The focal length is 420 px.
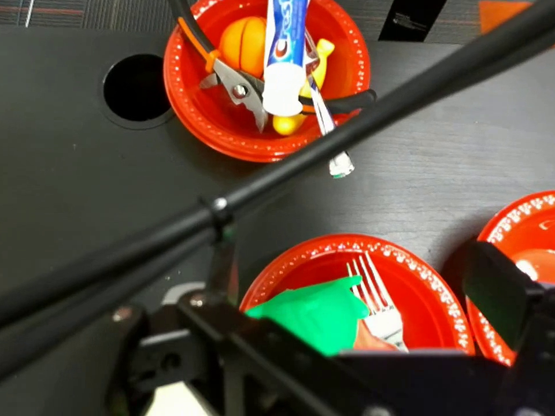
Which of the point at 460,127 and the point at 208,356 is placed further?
the point at 460,127

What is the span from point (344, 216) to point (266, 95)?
127mm

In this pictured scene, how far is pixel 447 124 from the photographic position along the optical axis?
0.403 meters

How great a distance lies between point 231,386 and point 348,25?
346 millimetres

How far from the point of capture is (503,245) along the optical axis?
339 millimetres

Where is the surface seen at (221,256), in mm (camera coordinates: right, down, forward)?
(-19, 16, 140)

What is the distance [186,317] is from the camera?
4.26 inches

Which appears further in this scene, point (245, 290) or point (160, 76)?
point (160, 76)

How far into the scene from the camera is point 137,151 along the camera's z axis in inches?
15.09

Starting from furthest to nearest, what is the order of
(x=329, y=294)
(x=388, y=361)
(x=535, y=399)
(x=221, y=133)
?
1. (x=221, y=133)
2. (x=329, y=294)
3. (x=388, y=361)
4. (x=535, y=399)

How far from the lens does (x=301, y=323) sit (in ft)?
0.890

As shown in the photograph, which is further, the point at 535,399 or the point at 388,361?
the point at 388,361

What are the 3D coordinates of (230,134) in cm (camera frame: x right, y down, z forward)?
(-3.8, -5.8, 33.8)

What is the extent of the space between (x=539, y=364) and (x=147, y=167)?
1.139 feet

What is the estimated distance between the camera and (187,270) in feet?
1.187

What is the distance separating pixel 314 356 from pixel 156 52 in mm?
380

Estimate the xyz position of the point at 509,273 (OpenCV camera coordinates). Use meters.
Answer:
(0.072, 0.020, 0.133)

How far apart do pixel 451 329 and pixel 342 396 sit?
10.58 inches

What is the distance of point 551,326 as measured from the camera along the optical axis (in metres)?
0.097

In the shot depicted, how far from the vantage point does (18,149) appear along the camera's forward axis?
37.8cm

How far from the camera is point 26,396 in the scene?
0.335 meters

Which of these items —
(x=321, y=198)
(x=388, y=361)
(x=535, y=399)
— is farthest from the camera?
(x=321, y=198)

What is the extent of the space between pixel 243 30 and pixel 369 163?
0.160 meters
